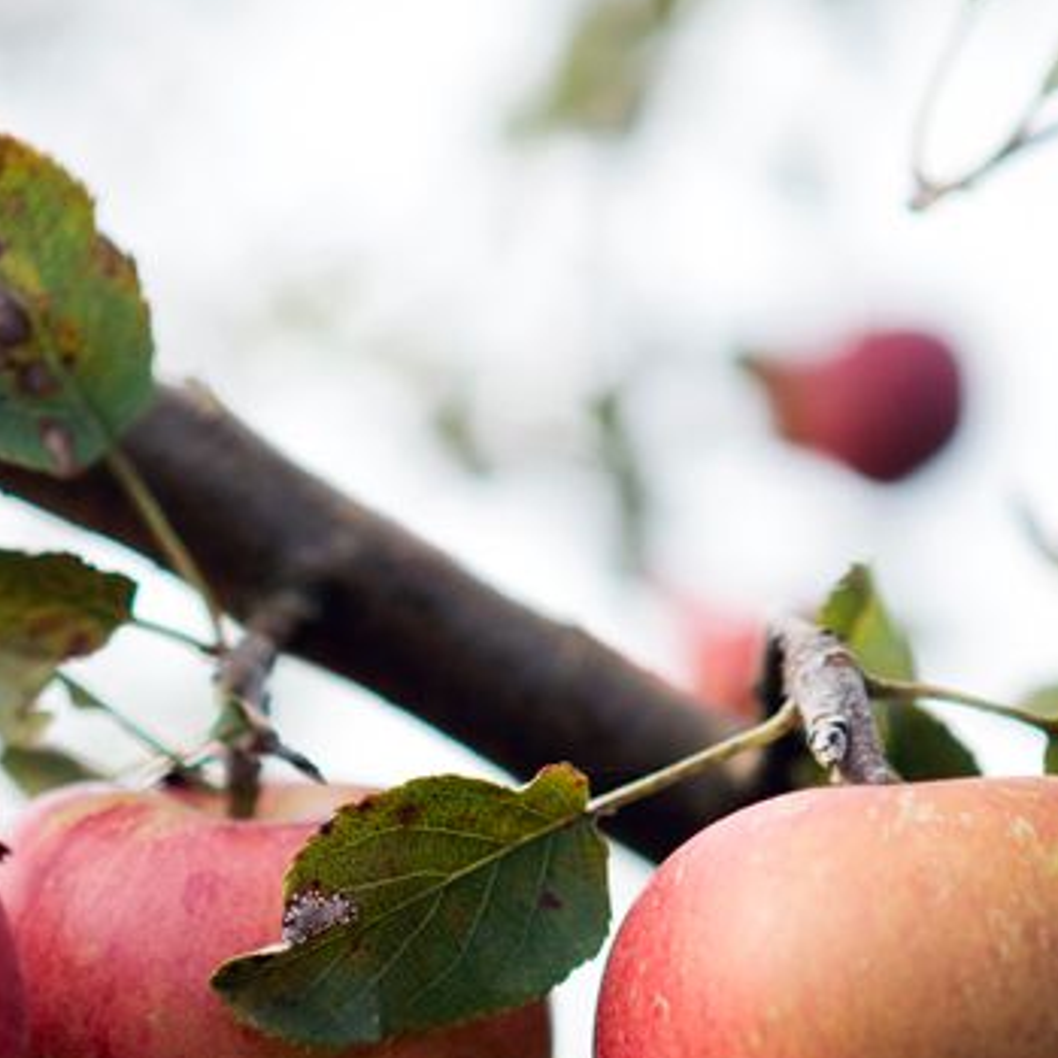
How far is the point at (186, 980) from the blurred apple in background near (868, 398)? 0.871 m
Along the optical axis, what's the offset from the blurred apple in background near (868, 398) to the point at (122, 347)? -0.813 m
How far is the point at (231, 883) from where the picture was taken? 0.589 m
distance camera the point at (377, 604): 0.674 m
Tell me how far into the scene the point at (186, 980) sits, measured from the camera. 0.584 m
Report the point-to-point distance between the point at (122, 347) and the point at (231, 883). 0.075 m
